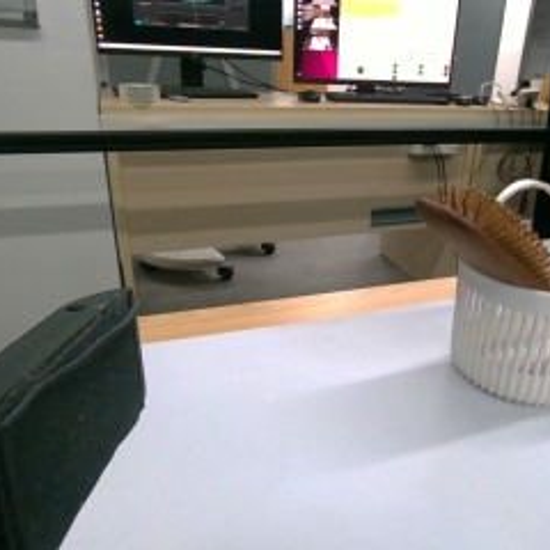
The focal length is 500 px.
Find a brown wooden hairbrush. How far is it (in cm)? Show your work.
Position in the image: (503, 248)
Opposite edges: (441, 192), (547, 290)
Span in the image = √((547 − 441)² + (290 − 192)²) = 144 px
Physical span ≈ 10.4 cm
Depth = focal length × physical span ÷ span in the image = 500 × 10.4 ÷ 144 = 36.1 cm
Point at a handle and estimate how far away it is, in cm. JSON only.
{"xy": [525, 184], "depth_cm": 42.0}
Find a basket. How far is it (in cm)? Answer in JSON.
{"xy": [537, 338], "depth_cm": 36.3}
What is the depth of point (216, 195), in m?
1.48
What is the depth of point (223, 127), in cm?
134.5
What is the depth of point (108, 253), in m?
1.40
